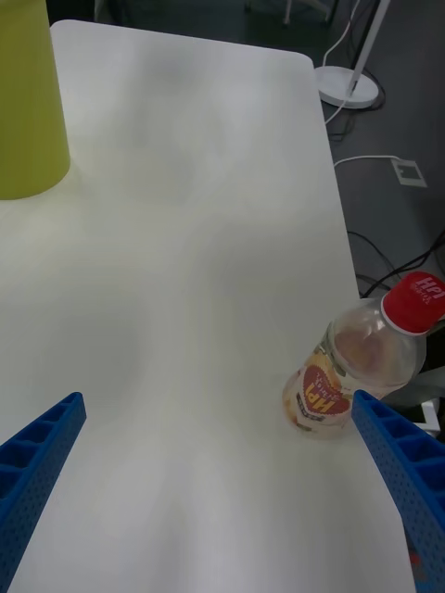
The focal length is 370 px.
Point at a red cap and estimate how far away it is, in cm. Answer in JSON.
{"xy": [417, 301], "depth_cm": 20.7}
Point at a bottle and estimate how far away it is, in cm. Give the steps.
Position in the image: (379, 348)
Edge pixels: (340, 315), (395, 388)
Apparent size = √((395 - 340)² + (388 - 315)²) = 91 px
True size ≈ 6.2 cm
Distance = focal length × true size / apparent size = 370 × 6.2 / 91 = 25.2 cm
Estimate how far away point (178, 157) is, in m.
0.60
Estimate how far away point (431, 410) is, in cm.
79.0
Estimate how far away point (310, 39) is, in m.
2.80
